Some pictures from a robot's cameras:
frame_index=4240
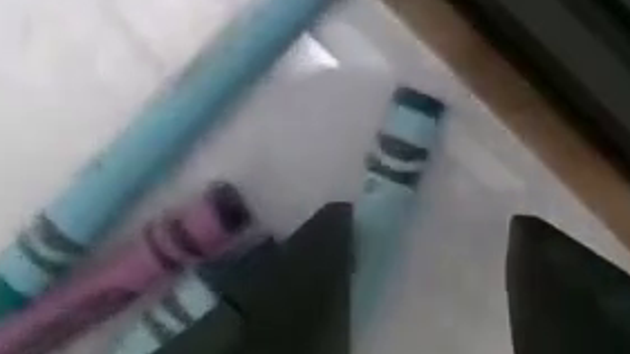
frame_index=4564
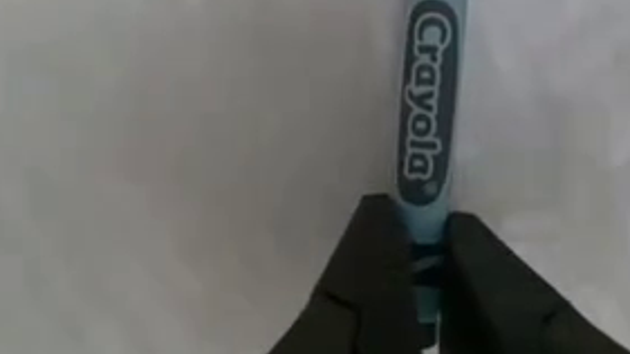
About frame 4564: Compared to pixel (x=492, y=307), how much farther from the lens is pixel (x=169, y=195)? 34 millimeters
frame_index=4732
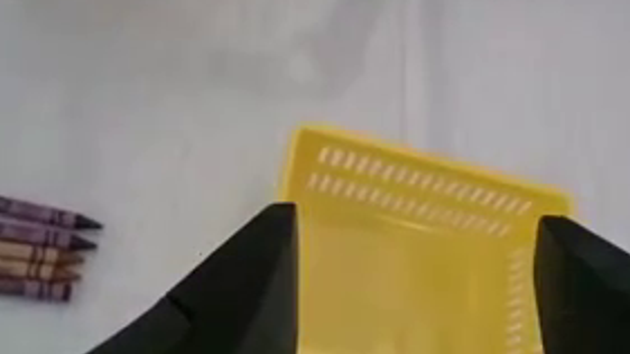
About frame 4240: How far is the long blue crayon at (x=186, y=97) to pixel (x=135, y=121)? 9 millimeters
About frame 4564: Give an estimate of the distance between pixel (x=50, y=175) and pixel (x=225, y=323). 34 millimeters
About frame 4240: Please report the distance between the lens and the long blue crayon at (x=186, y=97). 118 millimeters
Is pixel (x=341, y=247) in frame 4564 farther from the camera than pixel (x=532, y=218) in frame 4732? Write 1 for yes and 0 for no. 0
